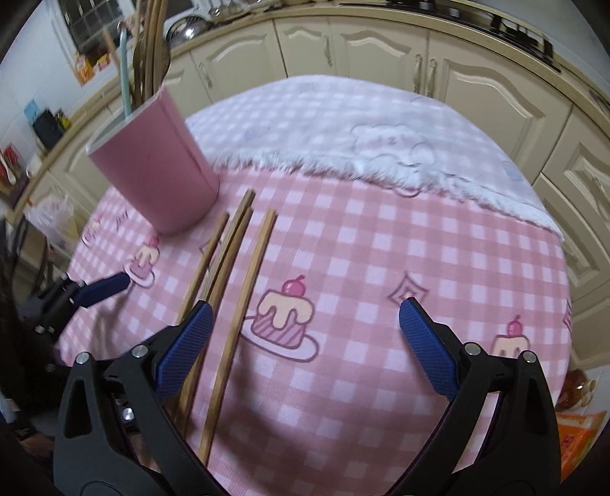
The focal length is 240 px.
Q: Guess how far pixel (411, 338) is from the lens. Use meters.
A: 0.098
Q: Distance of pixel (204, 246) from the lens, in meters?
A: 0.176
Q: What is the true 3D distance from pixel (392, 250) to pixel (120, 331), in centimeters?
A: 23.3
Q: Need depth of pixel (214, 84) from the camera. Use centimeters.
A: 88.5
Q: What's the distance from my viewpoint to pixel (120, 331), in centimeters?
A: 14.6
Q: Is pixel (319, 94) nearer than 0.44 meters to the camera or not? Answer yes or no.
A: Yes
